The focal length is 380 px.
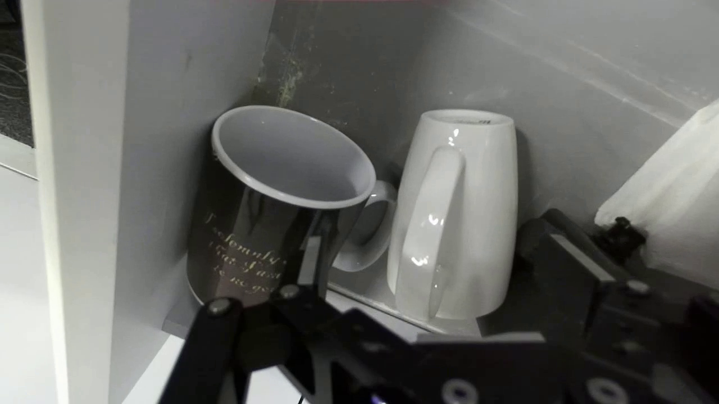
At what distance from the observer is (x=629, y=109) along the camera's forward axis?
0.205m

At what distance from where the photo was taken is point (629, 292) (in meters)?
0.110

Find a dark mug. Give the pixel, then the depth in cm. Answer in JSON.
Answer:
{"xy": [241, 247], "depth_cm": 18.8}

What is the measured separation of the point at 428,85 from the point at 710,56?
0.134 m

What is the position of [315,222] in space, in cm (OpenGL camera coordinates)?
(-1.8, -1.0, -18.0)

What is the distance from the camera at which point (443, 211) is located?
0.554 ft

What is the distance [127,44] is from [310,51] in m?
0.125

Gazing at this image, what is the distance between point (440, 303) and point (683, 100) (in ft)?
0.537

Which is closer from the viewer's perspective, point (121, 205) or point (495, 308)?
point (121, 205)

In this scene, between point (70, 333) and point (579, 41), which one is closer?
point (70, 333)

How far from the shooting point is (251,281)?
0.655ft

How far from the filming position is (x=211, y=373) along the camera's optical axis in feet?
0.272

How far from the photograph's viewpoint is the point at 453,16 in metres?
0.197

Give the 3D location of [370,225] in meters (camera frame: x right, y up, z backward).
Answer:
(0.011, -0.016, -0.258)

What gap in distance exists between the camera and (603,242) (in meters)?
0.222

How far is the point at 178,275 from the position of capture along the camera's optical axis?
244mm

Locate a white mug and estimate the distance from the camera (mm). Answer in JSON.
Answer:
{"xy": [472, 213], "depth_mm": 186}

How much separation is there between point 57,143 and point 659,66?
259 mm

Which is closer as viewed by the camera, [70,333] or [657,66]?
[70,333]
